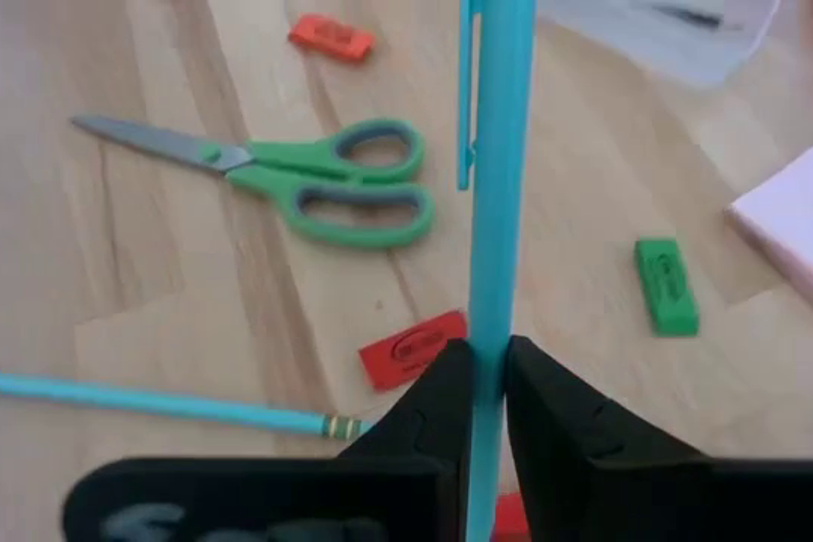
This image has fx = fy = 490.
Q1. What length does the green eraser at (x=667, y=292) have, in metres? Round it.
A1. 0.05 meters

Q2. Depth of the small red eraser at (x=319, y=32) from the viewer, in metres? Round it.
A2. 0.28 meters

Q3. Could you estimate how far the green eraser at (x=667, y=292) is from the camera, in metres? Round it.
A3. 0.23 meters

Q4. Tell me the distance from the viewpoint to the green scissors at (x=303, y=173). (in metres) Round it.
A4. 0.24 meters

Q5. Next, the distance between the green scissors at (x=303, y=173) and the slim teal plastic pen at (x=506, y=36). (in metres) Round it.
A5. 0.18 meters

